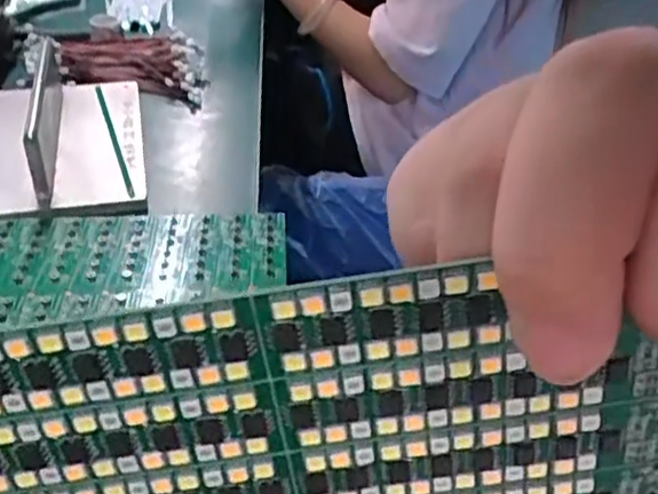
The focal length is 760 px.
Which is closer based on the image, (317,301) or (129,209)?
(317,301)

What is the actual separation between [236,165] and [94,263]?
0.159 metres

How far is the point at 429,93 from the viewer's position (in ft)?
2.976

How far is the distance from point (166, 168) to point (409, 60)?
1.125 feet

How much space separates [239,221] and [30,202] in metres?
0.148

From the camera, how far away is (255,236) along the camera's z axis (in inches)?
20.09

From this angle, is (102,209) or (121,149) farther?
(121,149)

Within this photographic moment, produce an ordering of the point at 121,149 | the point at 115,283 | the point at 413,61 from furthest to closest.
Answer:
the point at 413,61
the point at 121,149
the point at 115,283

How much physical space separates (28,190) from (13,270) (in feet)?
0.253

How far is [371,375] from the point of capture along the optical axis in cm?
12.6

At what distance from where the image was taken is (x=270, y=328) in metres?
0.119

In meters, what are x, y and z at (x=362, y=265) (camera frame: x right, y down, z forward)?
(0.041, 0.023, 0.937)

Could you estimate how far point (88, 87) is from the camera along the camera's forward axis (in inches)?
26.72

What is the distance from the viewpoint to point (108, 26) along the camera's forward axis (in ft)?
2.571

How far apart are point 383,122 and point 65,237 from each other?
1.677 ft

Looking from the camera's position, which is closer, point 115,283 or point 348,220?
point 115,283

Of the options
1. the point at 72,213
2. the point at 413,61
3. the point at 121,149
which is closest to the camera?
the point at 72,213

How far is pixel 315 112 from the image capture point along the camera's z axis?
0.999 meters

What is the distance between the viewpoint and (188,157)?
610 mm

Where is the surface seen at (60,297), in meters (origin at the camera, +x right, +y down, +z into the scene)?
(-0.162, 0.031, 0.460)

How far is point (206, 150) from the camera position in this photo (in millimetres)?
622

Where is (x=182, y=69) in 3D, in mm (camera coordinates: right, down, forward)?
(-138, -167, 712)

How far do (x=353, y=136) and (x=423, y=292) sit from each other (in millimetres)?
877
